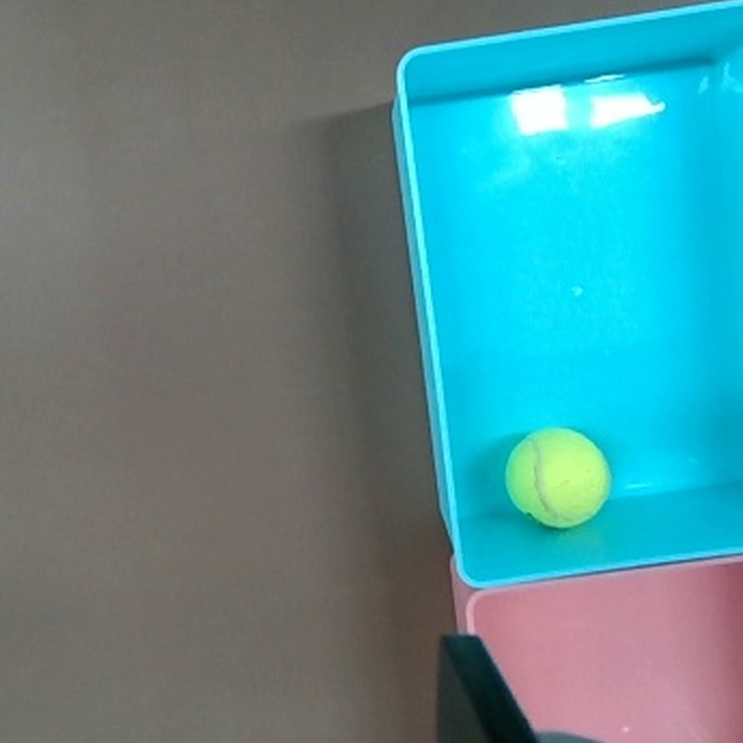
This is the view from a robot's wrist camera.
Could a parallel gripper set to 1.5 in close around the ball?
Nope
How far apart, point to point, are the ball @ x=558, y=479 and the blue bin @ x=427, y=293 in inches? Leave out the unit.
6.3
